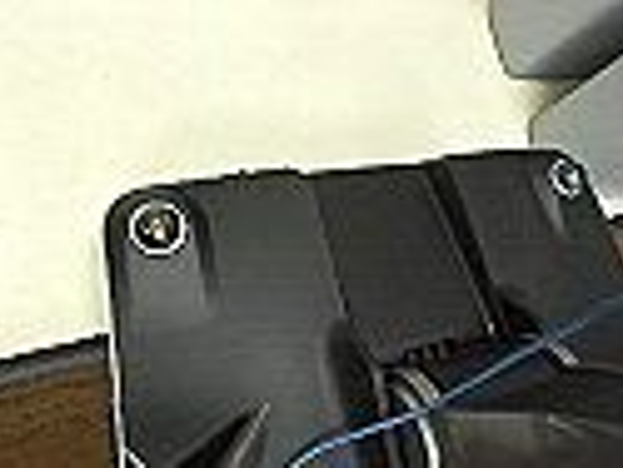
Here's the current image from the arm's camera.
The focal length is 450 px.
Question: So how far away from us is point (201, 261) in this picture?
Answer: 18.2 in

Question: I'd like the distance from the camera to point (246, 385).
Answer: 17.0 in

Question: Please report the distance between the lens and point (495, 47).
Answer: 37.7 in

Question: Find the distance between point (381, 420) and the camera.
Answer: 15.9 in

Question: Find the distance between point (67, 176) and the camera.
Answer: 29.0 in

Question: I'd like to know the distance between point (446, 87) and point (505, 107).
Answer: 5.6 in

